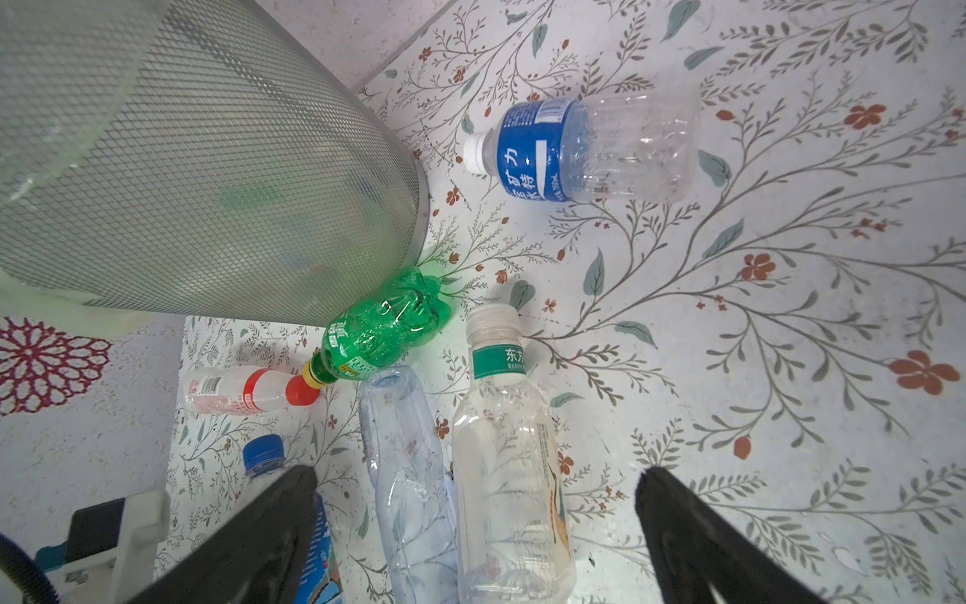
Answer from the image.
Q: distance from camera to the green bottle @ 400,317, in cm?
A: The green bottle @ 400,317 sits about 27.6 centimetres away.
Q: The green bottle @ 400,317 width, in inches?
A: About 2.3 inches across.
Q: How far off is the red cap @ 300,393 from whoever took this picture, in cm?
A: Roughly 36.4 centimetres.
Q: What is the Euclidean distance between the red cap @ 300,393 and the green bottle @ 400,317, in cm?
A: Approximately 17.6 centimetres.
